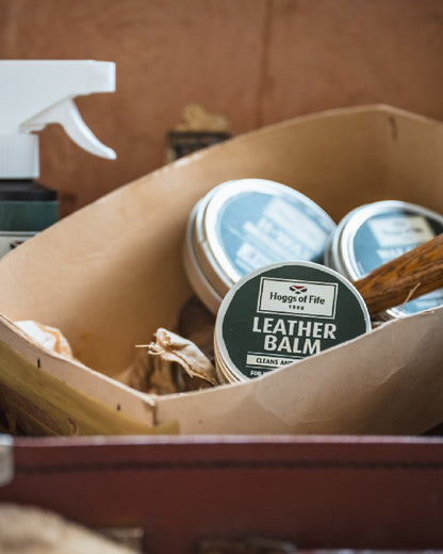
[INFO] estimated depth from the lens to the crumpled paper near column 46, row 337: 585 mm.
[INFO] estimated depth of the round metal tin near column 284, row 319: 537 mm.
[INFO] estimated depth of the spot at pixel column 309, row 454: 429 mm.
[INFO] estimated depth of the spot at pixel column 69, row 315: 632 mm.
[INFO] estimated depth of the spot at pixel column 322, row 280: 540 mm.
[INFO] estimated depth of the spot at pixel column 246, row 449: 425 mm.
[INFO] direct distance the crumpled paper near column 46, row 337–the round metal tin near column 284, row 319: 145 mm.
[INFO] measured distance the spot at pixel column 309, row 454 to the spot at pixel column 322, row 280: 134 mm.
